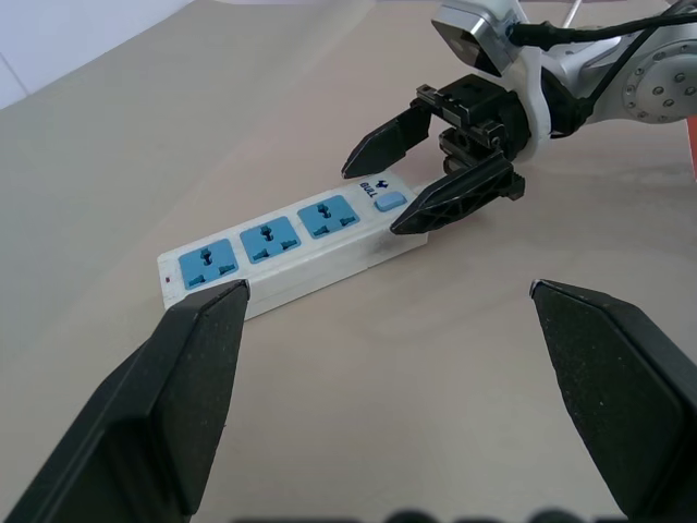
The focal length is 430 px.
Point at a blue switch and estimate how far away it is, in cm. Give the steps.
Pixel: (389, 199)
Edges: (376, 206), (403, 195)
Apparent span = sqrt((403 - 376)^2 + (206 - 195)^2) = 29 px
Real span: about 2.0 cm
Distance = focal length * real span / apparent span = 430 * 2.0 / 29 = 29.7 cm
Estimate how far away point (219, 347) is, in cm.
8.2
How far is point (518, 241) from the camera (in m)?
0.30
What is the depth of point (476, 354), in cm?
24.6
